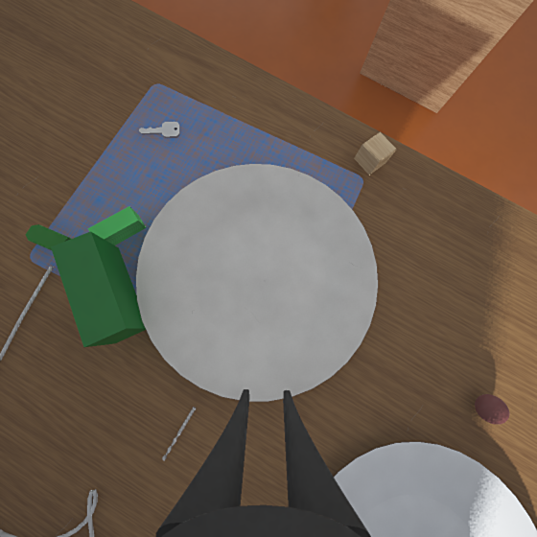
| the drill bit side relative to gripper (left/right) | Left |
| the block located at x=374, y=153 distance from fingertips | 26.9 cm |
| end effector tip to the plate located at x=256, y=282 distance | 13.8 cm |
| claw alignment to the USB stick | 22.5 cm to the left / 6.2 cm up |
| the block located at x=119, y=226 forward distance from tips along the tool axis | 14.1 cm |
